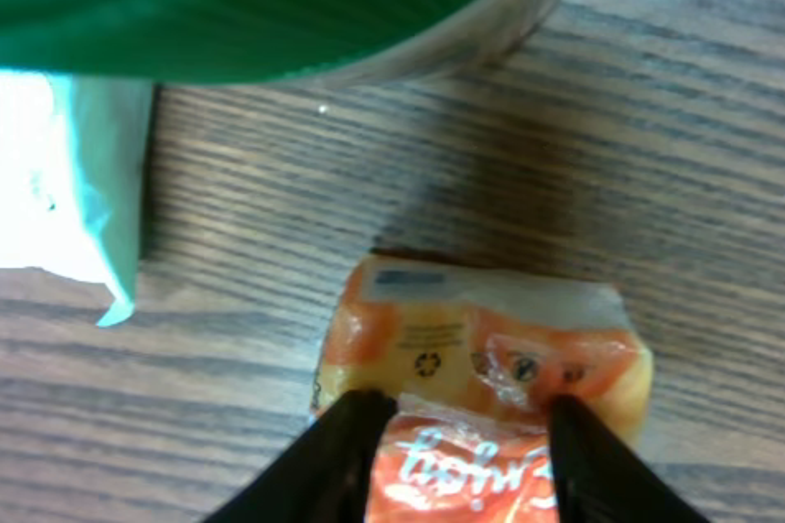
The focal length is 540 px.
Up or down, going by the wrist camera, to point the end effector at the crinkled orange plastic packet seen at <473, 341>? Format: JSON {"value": "up"}
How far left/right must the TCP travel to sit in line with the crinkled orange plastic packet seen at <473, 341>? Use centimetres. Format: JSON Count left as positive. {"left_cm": -0.2}
